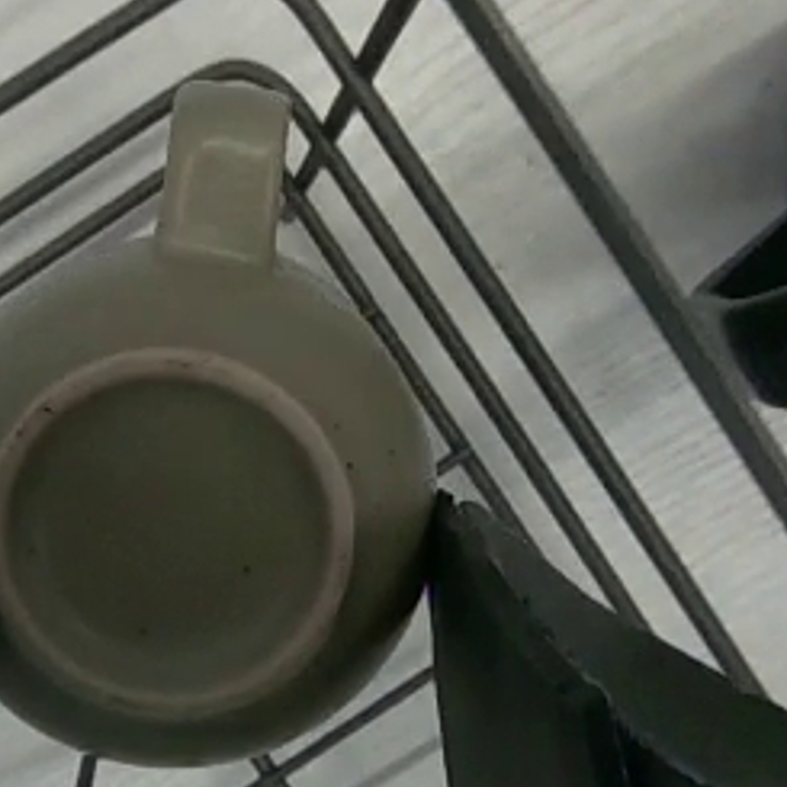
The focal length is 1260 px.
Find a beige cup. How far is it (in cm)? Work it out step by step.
Pixel: (171, 489)
Opposite edges: (71, 266), (277, 740)
Size in the image = sqrt((277 - 71)**2 + (740 - 266)**2) = 517 px
Actual size ~ 5.7 cm
Distance from the camera = focal length * actual size / size in the image = 1260 * 5.7 / 517 = 13.9 cm
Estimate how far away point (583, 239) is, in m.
0.24
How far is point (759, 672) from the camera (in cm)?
24.8
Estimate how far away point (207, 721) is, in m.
0.14
